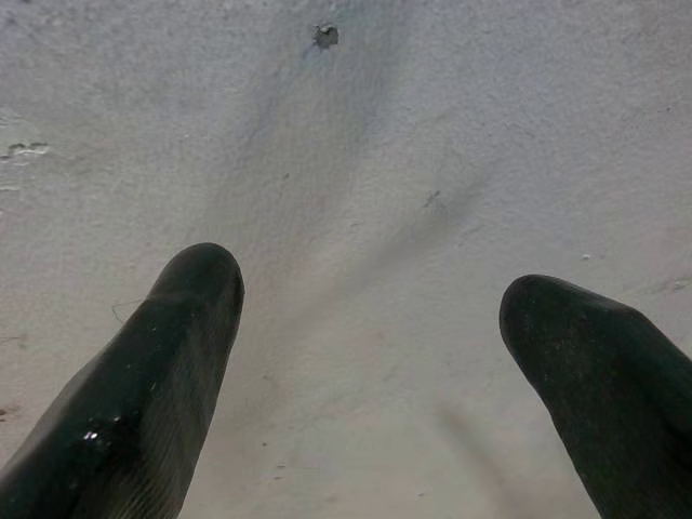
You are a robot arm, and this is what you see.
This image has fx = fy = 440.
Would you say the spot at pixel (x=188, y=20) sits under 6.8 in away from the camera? yep
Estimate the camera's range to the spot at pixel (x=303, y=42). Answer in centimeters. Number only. 13.6
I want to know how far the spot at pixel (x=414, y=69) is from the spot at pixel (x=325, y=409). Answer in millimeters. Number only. 211
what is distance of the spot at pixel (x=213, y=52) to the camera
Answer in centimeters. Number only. 13.3
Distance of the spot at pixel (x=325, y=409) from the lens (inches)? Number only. 11.0
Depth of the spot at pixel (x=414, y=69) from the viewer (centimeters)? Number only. 14.8
